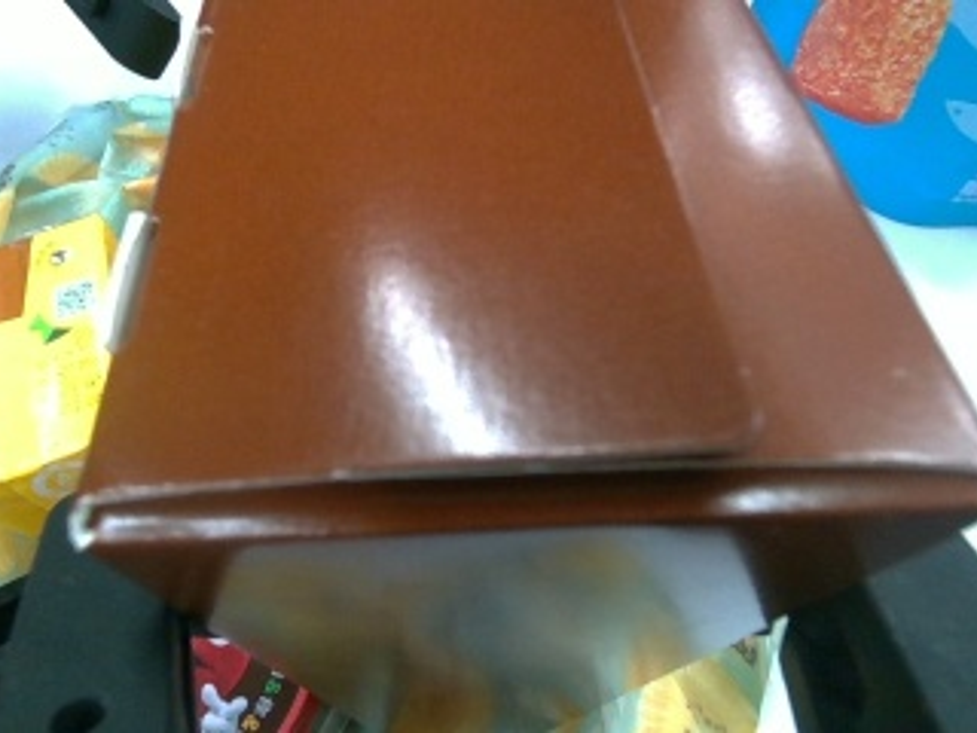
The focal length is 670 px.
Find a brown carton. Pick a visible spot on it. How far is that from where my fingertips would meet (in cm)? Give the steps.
Where the fingertips would meet: at (472, 404), depth: about 11.2 cm
Brown carton: at (493, 276), depth: about 5.5 cm
Forward = object depth - fingertip depth = 5.5 - 11.2 = -5.7 cm
Right of the fingertips: about -0.3 cm
Down from the fingertips: about -1.4 cm
Distance = sqrt(forward^2 + right^2 + down^2) = sqrt((-5.7)^2 + (-0.3)^2 + (-1.4)^2) = 5.9 cm
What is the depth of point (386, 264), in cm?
5.6
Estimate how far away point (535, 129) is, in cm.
6.4
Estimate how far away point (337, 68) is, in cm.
7.0
